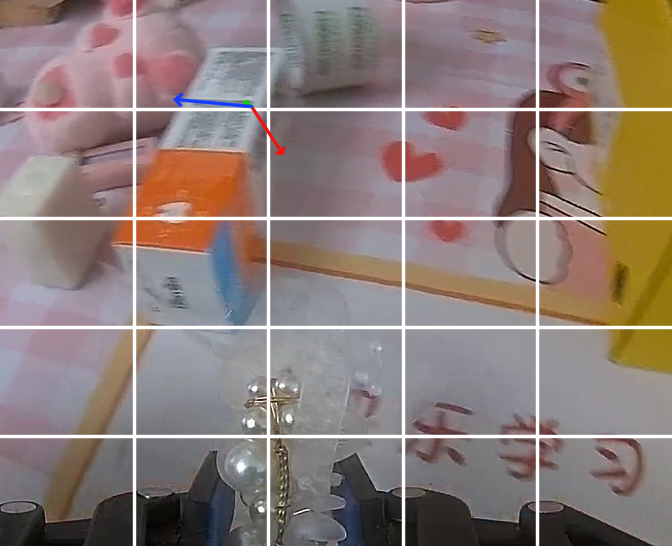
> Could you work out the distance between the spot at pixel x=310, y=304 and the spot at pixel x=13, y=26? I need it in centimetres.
41.1 centimetres
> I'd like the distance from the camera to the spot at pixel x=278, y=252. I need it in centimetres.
29.3 centimetres
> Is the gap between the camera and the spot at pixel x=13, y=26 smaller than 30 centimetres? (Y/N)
N
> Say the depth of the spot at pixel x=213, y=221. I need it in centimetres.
23.3 centimetres
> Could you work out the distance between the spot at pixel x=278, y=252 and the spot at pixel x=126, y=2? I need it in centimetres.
16.6 centimetres
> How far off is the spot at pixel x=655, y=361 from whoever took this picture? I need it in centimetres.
24.1 centimetres
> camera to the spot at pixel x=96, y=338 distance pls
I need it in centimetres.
26.3 centimetres
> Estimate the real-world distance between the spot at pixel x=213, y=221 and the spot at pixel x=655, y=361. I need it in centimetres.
19.1 centimetres
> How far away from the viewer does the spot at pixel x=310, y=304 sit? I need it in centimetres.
27.3 centimetres
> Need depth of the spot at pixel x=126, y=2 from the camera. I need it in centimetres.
31.1 centimetres
